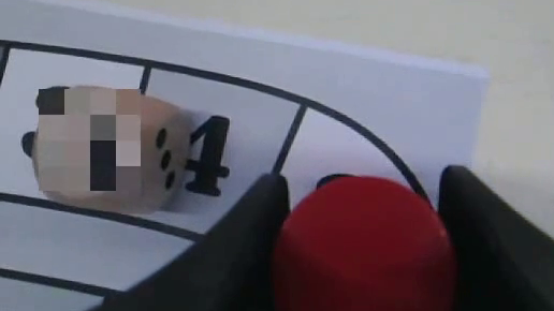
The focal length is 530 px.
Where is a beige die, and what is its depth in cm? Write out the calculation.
Position in the image: (111, 146)
Opposite edges: (103, 209), (118, 89)
Size in the image = √((118 − 103)² + (209 − 89)²) = 121 px
True size ≈ 2.9 cm
Depth = focal length × true size / size in the image = 530 × 2.9 / 121 = 12.7 cm
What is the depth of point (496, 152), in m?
0.152
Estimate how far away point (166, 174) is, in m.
0.141
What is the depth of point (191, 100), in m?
0.161
